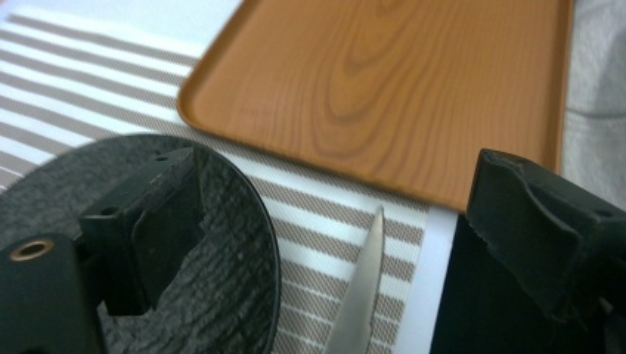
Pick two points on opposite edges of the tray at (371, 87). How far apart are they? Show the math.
Actual size ≈ 28.0 cm
Edge pixels: (177, 105), (563, 105)
Size in the image = 563 − 177 = 386 px
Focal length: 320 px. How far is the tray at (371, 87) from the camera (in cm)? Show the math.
Depth = focal length × actual size / size in the image = 320 × 28.0 / 386 = 23.2 cm
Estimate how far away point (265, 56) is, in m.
0.272
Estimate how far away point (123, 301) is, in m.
0.071
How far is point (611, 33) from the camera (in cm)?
28.1
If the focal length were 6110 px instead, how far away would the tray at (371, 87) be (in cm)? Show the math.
Depth = focal length × actual size / size in the image = 6110 × 28.0 / 386 = 443.2 cm
